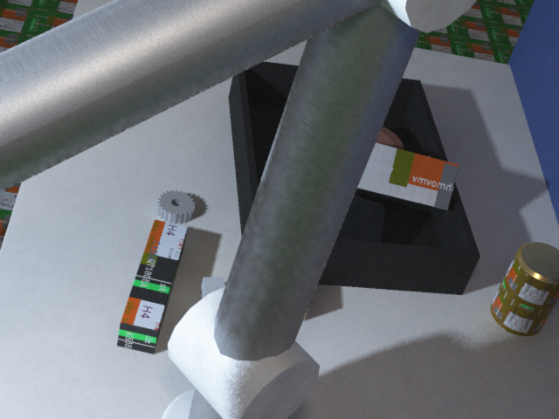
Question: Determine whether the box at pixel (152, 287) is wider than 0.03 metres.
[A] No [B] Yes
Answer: B

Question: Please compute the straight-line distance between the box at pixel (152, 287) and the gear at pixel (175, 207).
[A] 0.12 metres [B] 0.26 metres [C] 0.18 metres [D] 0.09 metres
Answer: C

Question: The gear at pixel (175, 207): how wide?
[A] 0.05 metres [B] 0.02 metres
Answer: A

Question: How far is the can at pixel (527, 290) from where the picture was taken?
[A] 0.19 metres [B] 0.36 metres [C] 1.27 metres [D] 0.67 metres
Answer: C

